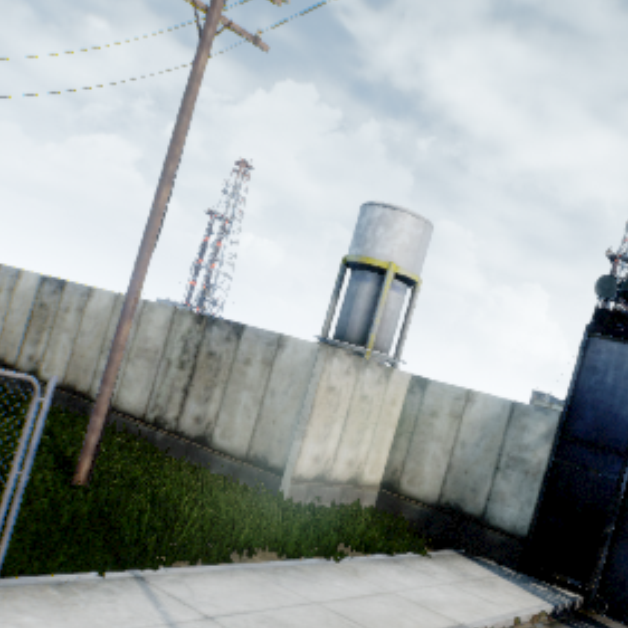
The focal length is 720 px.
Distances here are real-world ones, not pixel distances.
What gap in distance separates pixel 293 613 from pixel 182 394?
962 centimetres

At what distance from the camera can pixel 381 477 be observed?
17467mm

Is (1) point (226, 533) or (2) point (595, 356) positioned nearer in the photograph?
(1) point (226, 533)

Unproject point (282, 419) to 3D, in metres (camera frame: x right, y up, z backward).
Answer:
(-0.59, -2.34, -15.66)

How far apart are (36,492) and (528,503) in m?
9.57

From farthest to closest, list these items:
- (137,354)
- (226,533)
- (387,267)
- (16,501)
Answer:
(387,267), (137,354), (226,533), (16,501)

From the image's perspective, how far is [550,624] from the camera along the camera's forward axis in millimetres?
11708

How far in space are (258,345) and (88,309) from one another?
6558 mm

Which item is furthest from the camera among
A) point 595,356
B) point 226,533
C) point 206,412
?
point 206,412

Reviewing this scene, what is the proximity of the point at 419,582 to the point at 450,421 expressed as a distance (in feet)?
18.1

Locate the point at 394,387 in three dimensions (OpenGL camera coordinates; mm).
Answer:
(2023, -1861, -17284)

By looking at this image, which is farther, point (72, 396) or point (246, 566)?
point (72, 396)

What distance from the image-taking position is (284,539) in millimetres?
12434

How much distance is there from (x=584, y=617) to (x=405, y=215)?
27.5 m

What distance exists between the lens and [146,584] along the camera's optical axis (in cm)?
873

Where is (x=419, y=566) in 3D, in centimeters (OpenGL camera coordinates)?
(199, -480, -1293)

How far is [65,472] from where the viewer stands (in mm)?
12808

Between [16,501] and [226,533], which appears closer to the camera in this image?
[16,501]

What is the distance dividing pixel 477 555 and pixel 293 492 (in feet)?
14.4

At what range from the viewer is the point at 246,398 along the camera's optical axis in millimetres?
16463

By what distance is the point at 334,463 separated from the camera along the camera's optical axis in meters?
16.0

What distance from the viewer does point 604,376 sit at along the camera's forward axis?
1455cm

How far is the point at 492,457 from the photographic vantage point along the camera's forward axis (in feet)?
51.6
